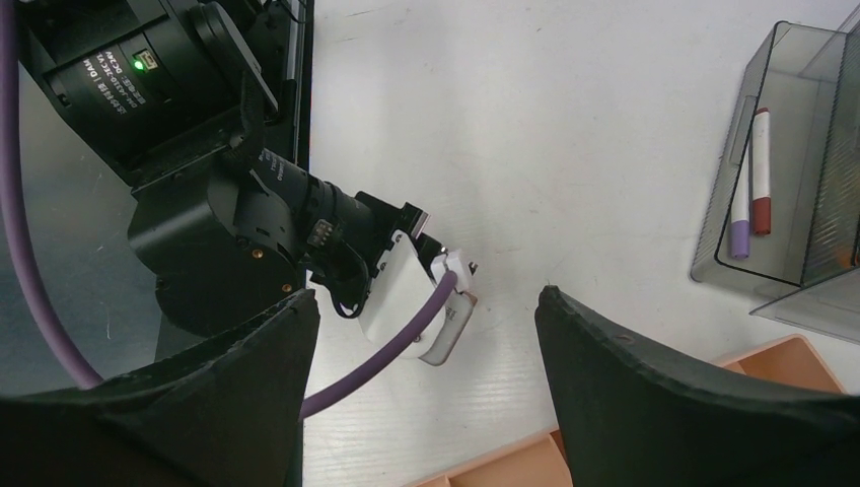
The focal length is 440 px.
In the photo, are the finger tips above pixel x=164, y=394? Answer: Yes
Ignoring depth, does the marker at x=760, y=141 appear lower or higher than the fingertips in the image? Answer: Higher
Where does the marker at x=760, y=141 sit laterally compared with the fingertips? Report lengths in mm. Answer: Right by 299 mm
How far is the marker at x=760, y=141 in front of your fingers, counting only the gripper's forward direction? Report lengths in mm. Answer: 242 mm
